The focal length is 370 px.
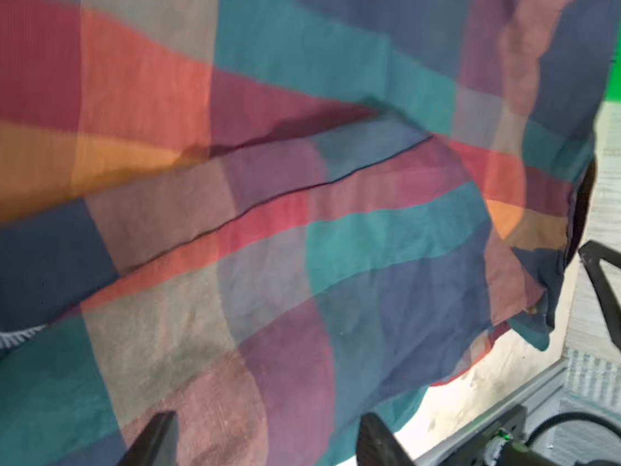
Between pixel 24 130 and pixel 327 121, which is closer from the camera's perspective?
pixel 24 130

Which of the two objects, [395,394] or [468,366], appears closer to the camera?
[395,394]

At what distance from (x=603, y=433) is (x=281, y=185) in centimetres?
74.3

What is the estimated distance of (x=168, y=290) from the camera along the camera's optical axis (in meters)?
0.13

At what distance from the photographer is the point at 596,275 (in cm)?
33.2

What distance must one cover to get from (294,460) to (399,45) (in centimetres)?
20.2

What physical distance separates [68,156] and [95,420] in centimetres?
7.6

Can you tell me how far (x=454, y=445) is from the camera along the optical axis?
0.40 metres

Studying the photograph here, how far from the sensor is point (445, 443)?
386mm

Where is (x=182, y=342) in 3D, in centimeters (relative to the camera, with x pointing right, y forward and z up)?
(-4.8, 13.2, -3.7)

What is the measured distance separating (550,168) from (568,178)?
0.134 feet

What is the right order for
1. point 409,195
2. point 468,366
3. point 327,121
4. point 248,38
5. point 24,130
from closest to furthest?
point 24,130 < point 248,38 < point 327,121 < point 409,195 < point 468,366

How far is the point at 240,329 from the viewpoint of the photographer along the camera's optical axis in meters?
0.15

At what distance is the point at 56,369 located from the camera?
0.10 m

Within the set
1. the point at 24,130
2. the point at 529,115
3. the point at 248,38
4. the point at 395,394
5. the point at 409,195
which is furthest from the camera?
the point at 529,115

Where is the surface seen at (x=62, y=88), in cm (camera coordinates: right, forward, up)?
(-7.1, 9.8, 3.9)

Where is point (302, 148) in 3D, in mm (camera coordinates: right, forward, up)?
(-5, 159, 34)

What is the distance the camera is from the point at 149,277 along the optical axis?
0.12m

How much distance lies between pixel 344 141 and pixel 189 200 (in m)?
0.07

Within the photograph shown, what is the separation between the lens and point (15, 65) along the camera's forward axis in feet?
0.29

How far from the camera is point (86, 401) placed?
4.23 inches

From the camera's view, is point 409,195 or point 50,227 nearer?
point 50,227

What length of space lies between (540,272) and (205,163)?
0.37 meters
